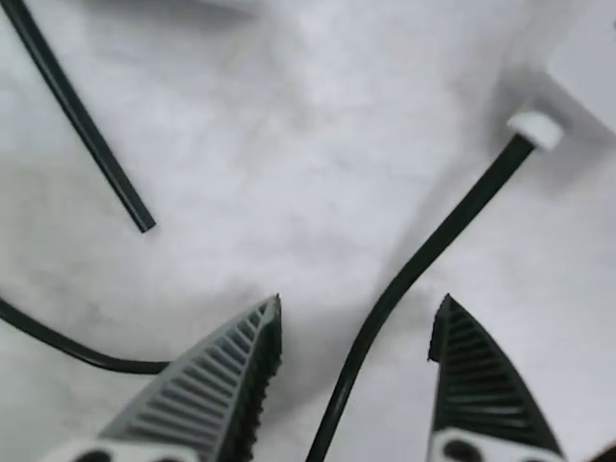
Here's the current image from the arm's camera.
The length of the white collar is what?
around 0.5 inches
